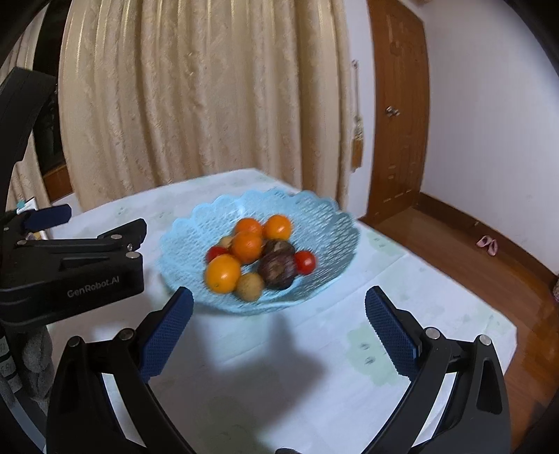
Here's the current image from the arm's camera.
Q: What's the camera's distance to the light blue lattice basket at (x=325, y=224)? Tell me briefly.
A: Around 272 mm.
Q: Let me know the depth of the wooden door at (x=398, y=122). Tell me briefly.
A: It's about 1353 mm away.
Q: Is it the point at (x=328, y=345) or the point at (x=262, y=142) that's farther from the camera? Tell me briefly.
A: The more distant is the point at (x=262, y=142).
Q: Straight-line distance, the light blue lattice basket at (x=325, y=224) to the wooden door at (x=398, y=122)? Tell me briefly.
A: Close to 1637 mm.
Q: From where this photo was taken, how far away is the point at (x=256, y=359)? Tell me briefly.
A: Maybe 155 mm.
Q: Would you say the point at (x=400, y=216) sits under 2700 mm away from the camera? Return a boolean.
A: true
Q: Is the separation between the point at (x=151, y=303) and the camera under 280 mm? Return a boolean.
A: true
